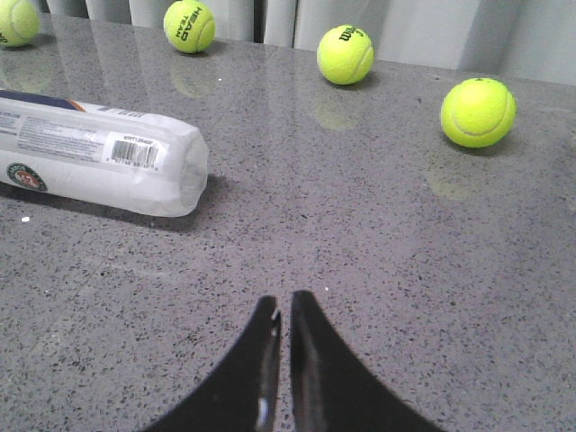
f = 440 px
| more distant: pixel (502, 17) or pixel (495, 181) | pixel (502, 17) |
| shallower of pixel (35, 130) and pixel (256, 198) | pixel (35, 130) |
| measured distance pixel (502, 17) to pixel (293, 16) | 28.1 cm |
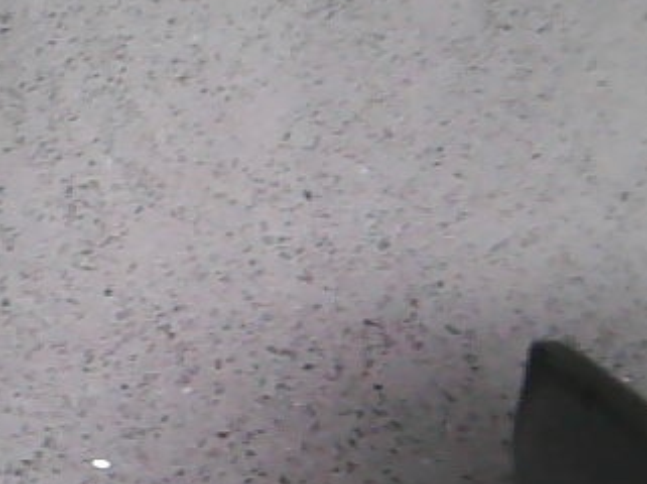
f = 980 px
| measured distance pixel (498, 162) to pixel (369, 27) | 6.3 cm |
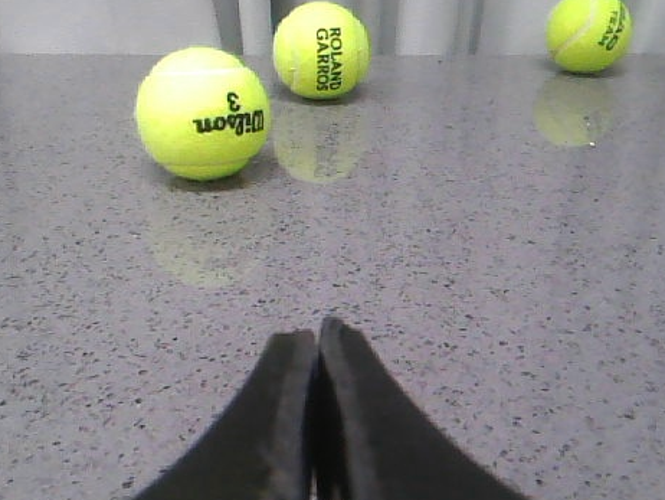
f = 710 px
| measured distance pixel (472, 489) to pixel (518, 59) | 61.6 cm |
